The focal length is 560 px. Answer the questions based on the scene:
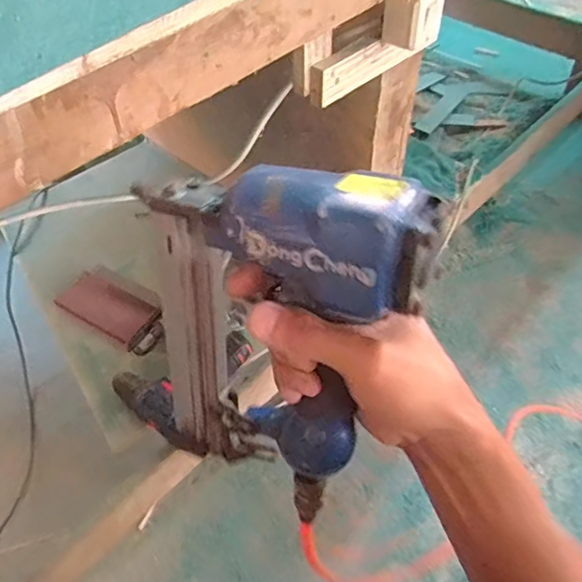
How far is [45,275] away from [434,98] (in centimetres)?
120.5

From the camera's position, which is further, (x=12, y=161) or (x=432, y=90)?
(x=432, y=90)

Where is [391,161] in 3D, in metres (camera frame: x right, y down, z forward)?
(0.152, -0.195, 0.847)

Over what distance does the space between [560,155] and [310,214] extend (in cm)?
146.5

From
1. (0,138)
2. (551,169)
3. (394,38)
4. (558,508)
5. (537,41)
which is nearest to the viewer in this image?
(0,138)

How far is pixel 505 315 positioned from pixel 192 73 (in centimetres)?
88.5

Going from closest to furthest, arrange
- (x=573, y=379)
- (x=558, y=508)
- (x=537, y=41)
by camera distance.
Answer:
1. (x=558, y=508)
2. (x=573, y=379)
3. (x=537, y=41)

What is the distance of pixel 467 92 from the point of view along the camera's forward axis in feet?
5.405

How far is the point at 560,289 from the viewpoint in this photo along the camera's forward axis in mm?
1174

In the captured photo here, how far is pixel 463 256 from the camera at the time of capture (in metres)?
1.237

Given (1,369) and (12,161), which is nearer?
(12,161)

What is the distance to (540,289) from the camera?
1.180 meters

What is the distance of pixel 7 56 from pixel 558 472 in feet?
3.263

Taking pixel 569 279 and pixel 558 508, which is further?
pixel 569 279

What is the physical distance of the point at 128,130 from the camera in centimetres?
44.3

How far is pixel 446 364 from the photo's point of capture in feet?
0.988

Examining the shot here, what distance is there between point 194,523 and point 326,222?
31.62 inches

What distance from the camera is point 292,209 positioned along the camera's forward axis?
25.4 centimetres

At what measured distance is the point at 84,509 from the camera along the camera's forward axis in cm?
90.3

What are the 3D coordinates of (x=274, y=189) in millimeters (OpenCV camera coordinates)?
(-8, -48, 261)

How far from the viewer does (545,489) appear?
942mm

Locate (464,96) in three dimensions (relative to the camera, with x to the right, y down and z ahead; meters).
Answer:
(0.504, -0.564, 1.634)

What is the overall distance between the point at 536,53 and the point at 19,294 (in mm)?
1503
